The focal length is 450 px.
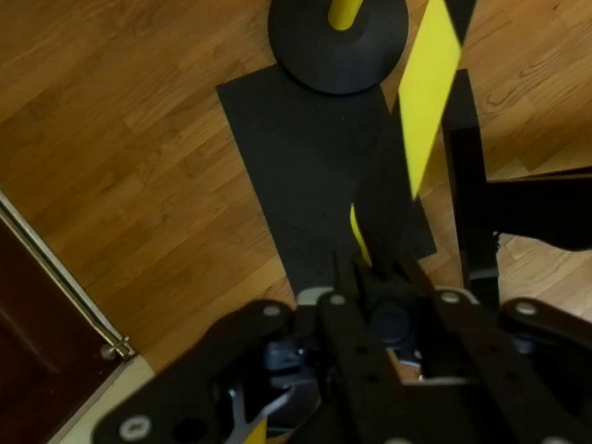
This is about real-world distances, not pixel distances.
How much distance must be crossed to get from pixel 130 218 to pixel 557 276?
1167mm

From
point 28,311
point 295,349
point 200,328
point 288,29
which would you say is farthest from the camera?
point 200,328

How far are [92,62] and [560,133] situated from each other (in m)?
1.229

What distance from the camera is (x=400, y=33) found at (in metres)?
1.150

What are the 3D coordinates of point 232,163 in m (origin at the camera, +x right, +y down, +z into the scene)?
(-0.168, -0.154, 1.183)

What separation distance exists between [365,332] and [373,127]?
1.132 m

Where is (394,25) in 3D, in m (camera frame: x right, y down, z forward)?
(0.246, -0.494, 1.141)

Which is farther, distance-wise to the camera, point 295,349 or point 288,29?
point 288,29

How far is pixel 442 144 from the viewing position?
120.2cm

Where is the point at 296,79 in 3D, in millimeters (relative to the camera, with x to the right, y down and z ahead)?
(2, -363, 1155)

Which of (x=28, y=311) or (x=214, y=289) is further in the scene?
(x=214, y=289)

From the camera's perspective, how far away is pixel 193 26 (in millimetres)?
1149

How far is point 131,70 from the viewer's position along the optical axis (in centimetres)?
115.4

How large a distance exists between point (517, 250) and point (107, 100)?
45.61 inches

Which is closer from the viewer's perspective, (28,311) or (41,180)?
(28,311)

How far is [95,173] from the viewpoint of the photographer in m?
1.175

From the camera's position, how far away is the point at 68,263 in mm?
1196

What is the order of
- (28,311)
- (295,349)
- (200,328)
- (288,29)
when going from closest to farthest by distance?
(295,349) < (28,311) < (288,29) < (200,328)

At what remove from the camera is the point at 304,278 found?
1216 mm

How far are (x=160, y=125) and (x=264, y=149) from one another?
27.6 cm

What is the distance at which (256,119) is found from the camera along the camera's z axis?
3.855ft

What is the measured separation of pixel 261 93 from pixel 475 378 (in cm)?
114.5

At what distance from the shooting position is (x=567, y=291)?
1249mm
